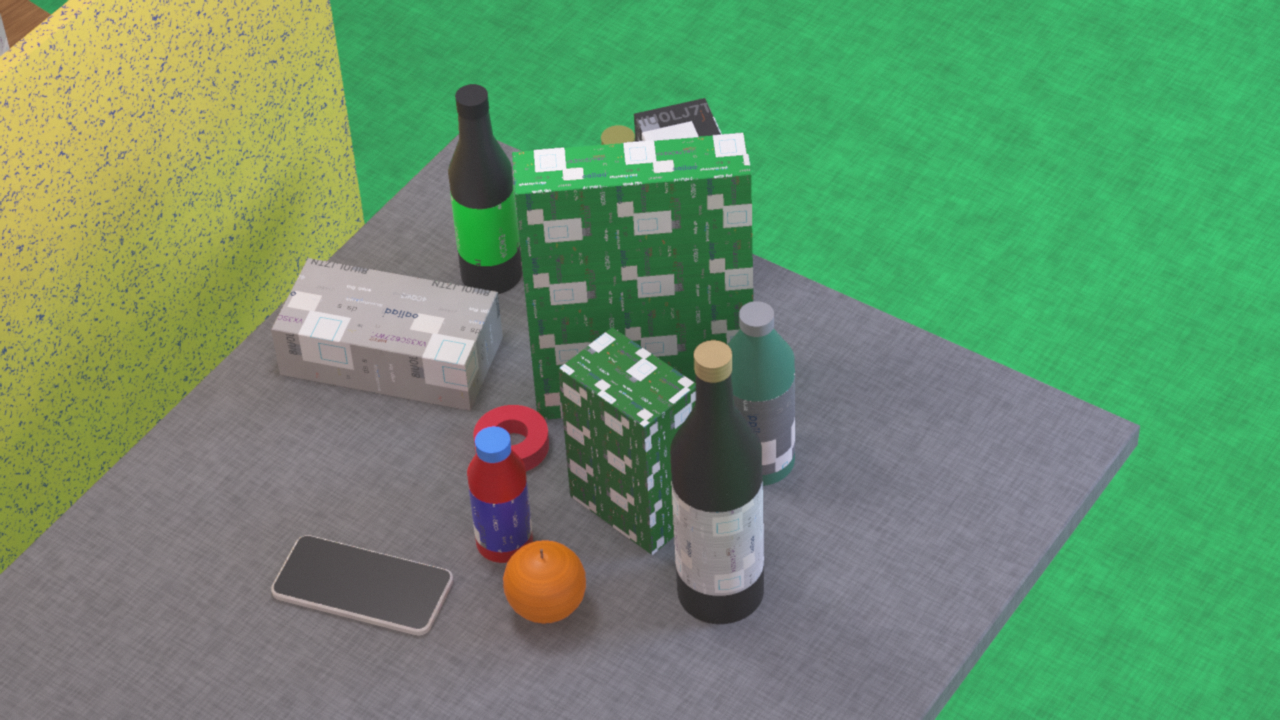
**Question:** What depth does the camera see the phone at pixel (362,585) at? Give it in meters. No need to be exact.
**Answer:** Around 2.5 meters

**Question:** Estimate how far from the lens the bottle at pixel (483,199) is. Give it in meters. No need to be exact.
**Answer:** Around 2.7 meters

**Question:** Estimate how far from the lens the box at pixel (633,249) is. Give it in meters. No need to be exact.
**Answer:** Around 2.5 meters

**Question:** The point at (1084,179) or the point at (102,677): which one is farther away from the camera?
**Answer:** The point at (1084,179)

**Question:** Quick one: depth of the point at (391,567)? Give it in meters. No need to be exact.
**Answer:** Around 2.5 meters

**Question:** Distance of the point at (325,291) from the lens? Give it in meters. No need to be exact.
**Answer:** Around 2.7 meters

**Question:** How far does the camera sit from the point at (708,565)? Give it in meters. No need to be exact.
**Answer:** Around 2.4 meters

**Question:** What distance is there between the point at (91,551) and the bottle at pixel (483,199)? Give it in meters. No need to be exact.
**Answer:** Around 0.5 meters

